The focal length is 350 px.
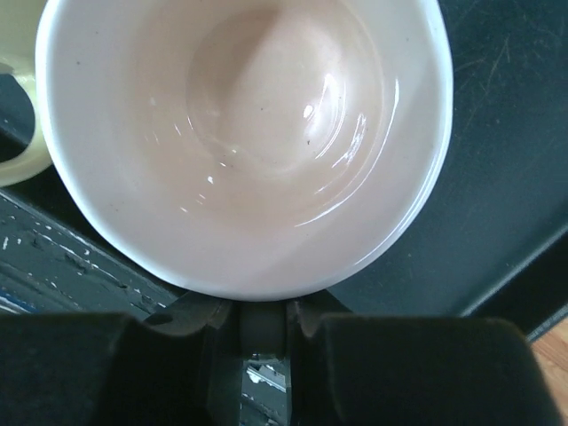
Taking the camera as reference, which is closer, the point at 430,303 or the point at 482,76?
the point at 482,76

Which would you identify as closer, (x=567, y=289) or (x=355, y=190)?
(x=355, y=190)

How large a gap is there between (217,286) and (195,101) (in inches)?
2.90

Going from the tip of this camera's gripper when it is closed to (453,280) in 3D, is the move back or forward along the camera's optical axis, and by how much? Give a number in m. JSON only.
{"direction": "forward", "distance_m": 0.034}

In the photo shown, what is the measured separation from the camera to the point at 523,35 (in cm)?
14.2

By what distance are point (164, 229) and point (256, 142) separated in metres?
0.055

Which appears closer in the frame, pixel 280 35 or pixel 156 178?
pixel 156 178

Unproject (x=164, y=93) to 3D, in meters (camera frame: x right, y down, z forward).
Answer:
(-0.040, -0.040, 0.117)

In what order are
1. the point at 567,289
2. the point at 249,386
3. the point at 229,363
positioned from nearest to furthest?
the point at 229,363 < the point at 567,289 < the point at 249,386

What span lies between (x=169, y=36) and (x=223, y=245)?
70 millimetres

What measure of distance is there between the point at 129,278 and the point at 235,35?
142 millimetres

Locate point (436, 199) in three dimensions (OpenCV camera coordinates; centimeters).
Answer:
(7.6, -0.6, 16.8)

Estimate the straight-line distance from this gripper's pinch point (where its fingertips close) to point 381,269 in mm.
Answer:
70

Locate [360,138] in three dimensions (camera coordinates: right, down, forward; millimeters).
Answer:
(28, -25, 120)

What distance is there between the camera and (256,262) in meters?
0.100

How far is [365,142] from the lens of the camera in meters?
0.117

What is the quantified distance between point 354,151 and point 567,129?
0.357ft

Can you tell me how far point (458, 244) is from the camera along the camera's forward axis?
0.577 ft

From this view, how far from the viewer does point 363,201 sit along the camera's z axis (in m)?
0.105

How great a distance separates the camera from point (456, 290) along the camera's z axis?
185 millimetres

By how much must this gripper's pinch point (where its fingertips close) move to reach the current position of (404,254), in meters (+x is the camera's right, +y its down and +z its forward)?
(0.071, 0.003, 0.031)

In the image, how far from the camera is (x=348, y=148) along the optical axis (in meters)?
0.124

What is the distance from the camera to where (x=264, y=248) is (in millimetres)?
105

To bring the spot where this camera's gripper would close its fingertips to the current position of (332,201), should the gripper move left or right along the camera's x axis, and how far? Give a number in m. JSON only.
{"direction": "right", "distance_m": 0.023}

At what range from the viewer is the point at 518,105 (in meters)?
0.151

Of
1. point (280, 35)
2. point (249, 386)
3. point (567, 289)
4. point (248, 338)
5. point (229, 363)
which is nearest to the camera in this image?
point (229, 363)

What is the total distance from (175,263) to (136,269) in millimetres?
114
